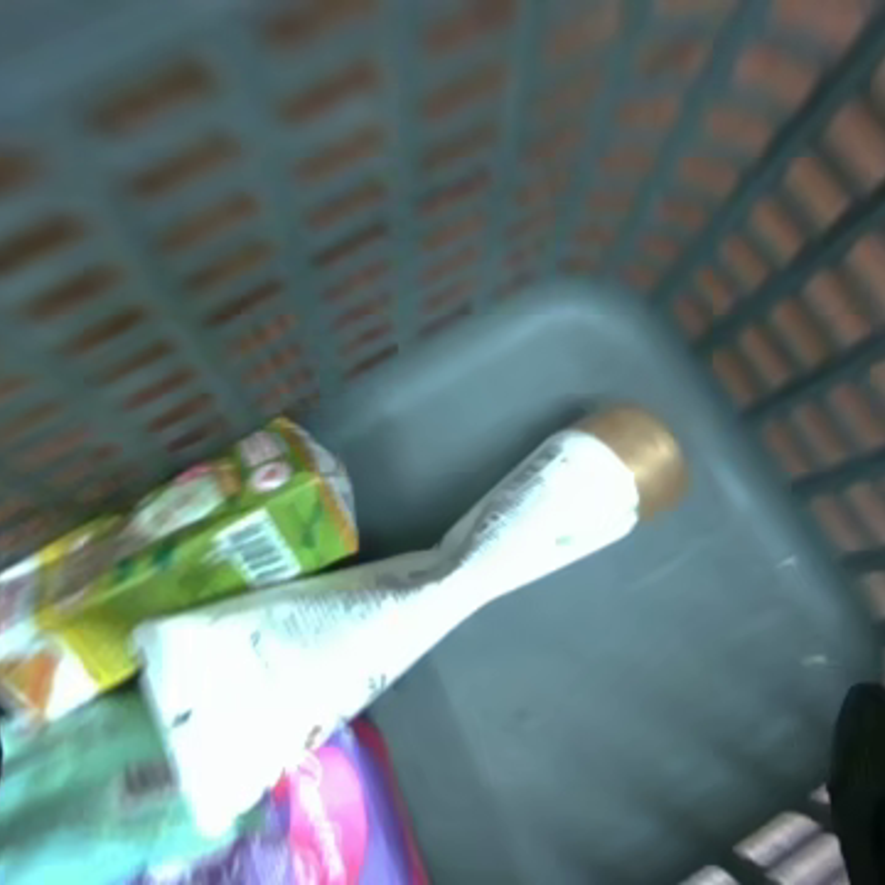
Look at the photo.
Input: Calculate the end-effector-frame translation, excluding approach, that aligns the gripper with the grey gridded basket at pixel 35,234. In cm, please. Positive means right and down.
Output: (-7.4, -4.0)
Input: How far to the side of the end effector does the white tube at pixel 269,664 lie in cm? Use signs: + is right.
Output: -4.4
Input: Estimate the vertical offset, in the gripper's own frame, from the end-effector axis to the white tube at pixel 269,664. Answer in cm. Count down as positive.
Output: 11.0
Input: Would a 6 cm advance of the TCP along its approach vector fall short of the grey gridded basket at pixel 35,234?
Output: Yes.
